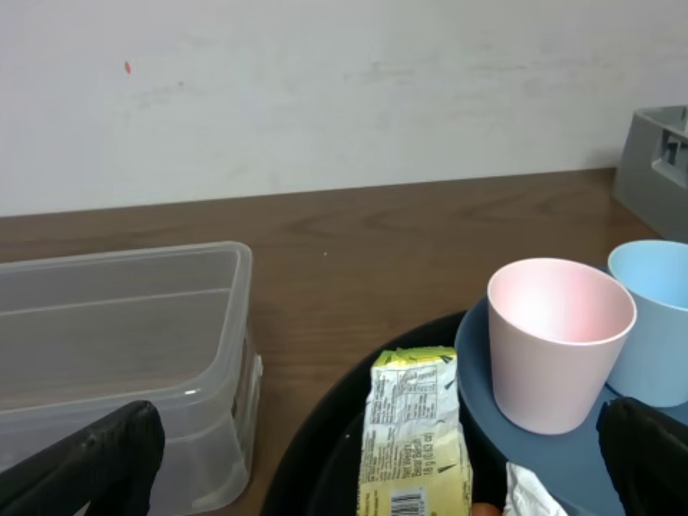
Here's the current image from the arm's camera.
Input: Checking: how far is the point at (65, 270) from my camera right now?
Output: Depth: 30.3 cm.
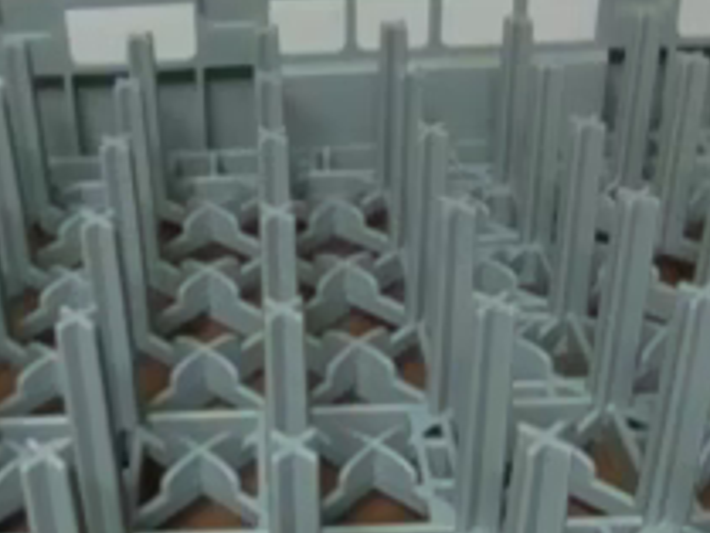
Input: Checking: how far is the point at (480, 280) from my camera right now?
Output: Depth: 45.1 cm.
